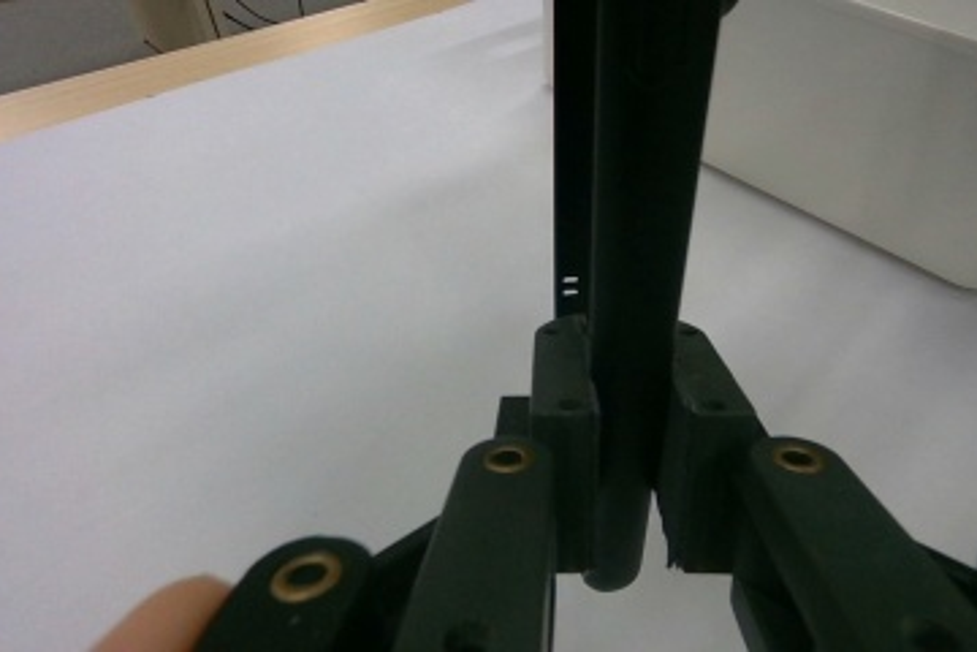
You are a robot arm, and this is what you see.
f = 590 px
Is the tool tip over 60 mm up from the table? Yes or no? Yes
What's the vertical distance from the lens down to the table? The camera is at 167 mm.
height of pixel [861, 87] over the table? It's 71 mm up.
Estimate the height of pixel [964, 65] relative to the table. Its height is 90 mm.
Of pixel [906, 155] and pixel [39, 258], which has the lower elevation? It's pixel [39, 258].
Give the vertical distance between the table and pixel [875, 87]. Its height is 73 mm.
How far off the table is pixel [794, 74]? It's 66 mm up.
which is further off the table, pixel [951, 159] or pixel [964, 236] Pixel [951, 159] is higher.
